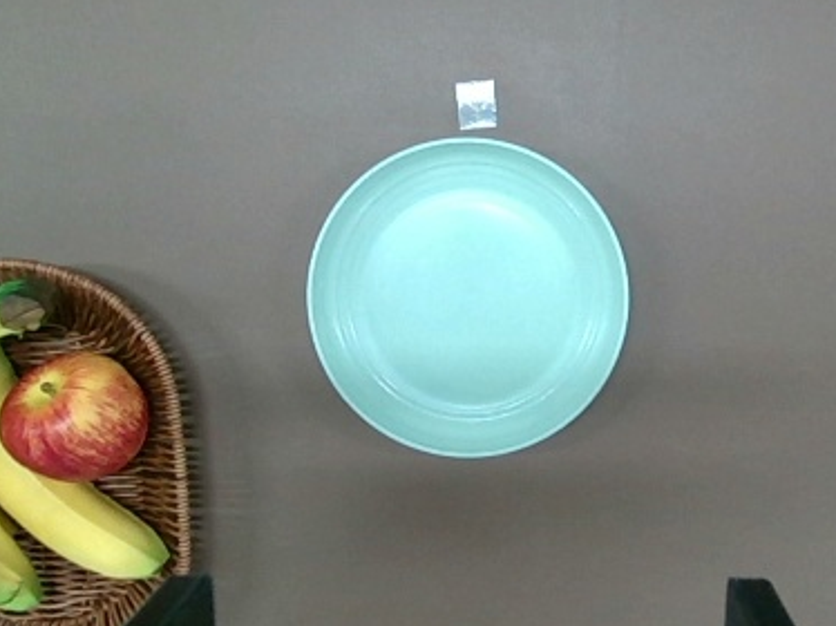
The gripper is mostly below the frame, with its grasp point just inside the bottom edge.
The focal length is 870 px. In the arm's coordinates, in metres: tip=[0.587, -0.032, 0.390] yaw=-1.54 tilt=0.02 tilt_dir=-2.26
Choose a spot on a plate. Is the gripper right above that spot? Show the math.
Plate: pixel (468, 282)
Where the gripper would land: (503, 306)
Gap right in the image ≈ -0.022 m
Gap up in the image ≈ 0.016 m
Image right, in the arm's axes = (cos(yaw), sin(yaw)) = (cos(-1.54), sin(-1.54)) = (0.031, -1.000)
Image up, in the arm's axes = (-sin(yaw), cos(yaw)) = (1.000, 0.031)
Move = gap right × image right + gap up × image up = -0.022 × (0.031, -1.000) + 0.016 × (1.000, 0.031) = (0.015, 0.022) m
Target = tip + move = (0.587, -0.032) + (0.015, 0.022) = (0.602, -0.010) m
Distance to move = √(0.015² + 0.022²) = 0.027 m
Lined up (within 0.02 m)? 0.027 ≥ 0.02, so no
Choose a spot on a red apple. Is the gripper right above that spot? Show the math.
Red apple: pixel (77, 410)
Where the gripper would land: (503, 306)
Gap right in the image ≈ -0.234 m
Gap up in the image ≈ -0.043 m
Image right, in the arm's axes = (cos(yaw), sin(yaw)) = (cos(-1.54), sin(-1.54)) = (0.031, -1.000)
Image up, in the arm's axes = (-sin(yaw), cos(yaw)) = (1.000, 0.031)
Move = gap right × image right + gap up × image up = -0.234 × (0.031, -1.000) + (-0.043) × (1.000, 0.031) = (-0.050, 0.233) m
Target = tip + move = (0.587, -0.032) + (-0.050, 0.233) = (0.537, 0.201) m
Distance to move = √((-0.050)² + 0.233²) = 0.238 m
Lined up (within 0.02 m)? 0.238 ≥ 0.02, so no
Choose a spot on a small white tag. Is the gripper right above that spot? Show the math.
Small white tag: pixel (472, 92)
Where the gripper would land: (503, 306)
Gap right in the image ≈ -0.017 m
Gap up in the image ≈ 0.134 m
Image right, in the arm's axes = (cos(yaw), sin(yaw)) = (cos(-1.54), sin(-1.54)) = (0.031, -1.000)
Image up, in the arm's axes = (-sin(yaw), cos(yaw)) = (1.000, 0.031)
Move = gap right × image right + gap up × image up = -0.017 × (0.031, -1.000) + 0.134 × (1.000, 0.031) = (0.133, 0.021) m
Target = tip + move = (0.587, -0.032) + (0.133, 0.021) = (0.720, -0.011) m
Distance to move = √(0.133² + 0.021²) = 0.135 m
Lined up (within 0.02 m)? 0.135 ≥ 0.02, so no
